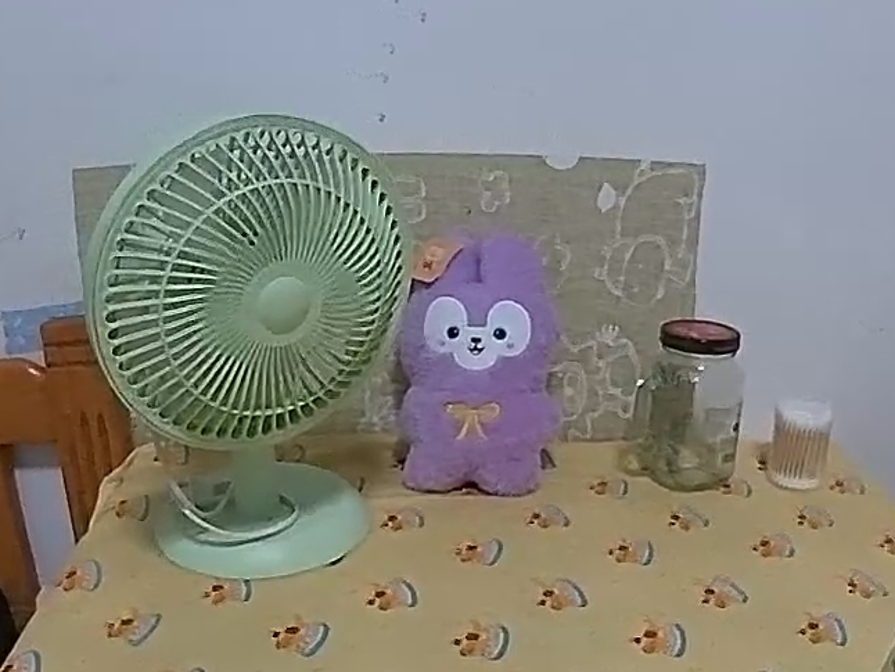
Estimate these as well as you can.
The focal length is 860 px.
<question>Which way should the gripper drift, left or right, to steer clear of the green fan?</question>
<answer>right</answer>
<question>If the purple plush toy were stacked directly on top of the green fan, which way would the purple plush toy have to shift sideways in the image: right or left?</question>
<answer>left</answer>
